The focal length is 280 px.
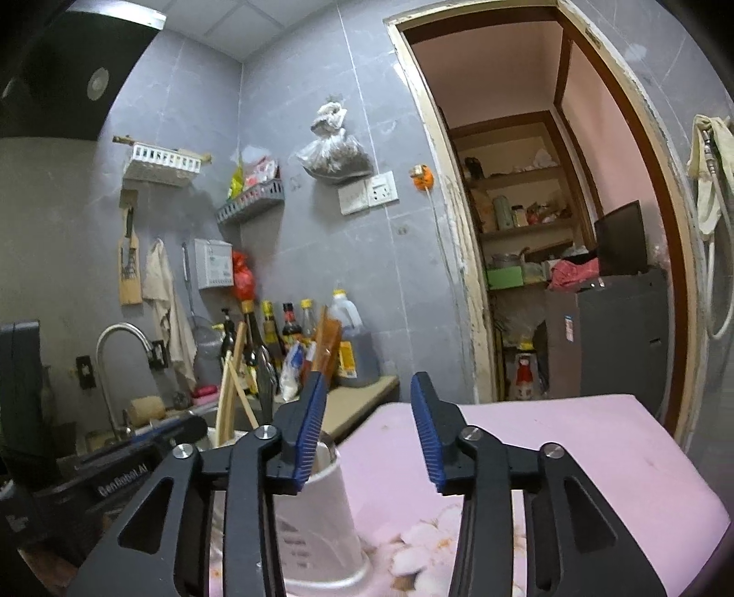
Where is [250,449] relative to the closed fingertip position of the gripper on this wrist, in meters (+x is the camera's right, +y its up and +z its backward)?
(-0.035, -0.007, 0.056)

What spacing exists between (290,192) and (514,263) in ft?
4.780

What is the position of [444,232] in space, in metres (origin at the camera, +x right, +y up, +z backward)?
(0.202, 0.185, -0.672)

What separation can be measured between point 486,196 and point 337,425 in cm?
186.1

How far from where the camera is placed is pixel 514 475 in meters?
0.063

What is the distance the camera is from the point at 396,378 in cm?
74.2

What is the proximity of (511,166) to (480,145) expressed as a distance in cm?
29.0

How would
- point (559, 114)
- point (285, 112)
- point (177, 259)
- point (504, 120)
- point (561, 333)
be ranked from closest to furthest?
point (177, 259) < point (285, 112) < point (561, 333) < point (559, 114) < point (504, 120)

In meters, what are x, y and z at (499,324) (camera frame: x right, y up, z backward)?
(0.936, -0.123, -1.798)

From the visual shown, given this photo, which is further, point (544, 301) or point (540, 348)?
point (544, 301)

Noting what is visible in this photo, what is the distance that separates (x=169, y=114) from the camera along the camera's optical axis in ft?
2.194

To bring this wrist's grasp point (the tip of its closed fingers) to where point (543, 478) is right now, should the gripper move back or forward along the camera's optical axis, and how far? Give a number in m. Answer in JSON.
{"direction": "back", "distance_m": 0.073}

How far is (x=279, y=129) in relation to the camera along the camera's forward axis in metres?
0.876

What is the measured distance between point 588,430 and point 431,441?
0.349 metres

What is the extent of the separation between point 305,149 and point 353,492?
81.8 centimetres

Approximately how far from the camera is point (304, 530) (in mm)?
131

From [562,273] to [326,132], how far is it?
1480 millimetres

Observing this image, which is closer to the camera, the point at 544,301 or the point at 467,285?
the point at 467,285

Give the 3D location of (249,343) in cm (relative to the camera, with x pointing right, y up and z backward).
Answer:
(-31.4, -10.0, -72.7)

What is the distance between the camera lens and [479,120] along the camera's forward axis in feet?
5.256

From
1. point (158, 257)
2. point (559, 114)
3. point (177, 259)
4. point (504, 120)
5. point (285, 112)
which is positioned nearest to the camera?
point (158, 257)

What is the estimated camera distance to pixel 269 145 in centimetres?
90.2

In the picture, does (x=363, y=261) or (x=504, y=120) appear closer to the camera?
(x=363, y=261)

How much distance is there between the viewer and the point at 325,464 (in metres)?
0.157

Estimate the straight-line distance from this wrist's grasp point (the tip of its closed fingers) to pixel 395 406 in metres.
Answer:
0.420

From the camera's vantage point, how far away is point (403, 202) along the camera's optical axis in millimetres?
705

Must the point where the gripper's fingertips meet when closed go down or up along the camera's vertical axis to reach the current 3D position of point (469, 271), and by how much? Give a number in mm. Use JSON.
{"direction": "up", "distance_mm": 124}
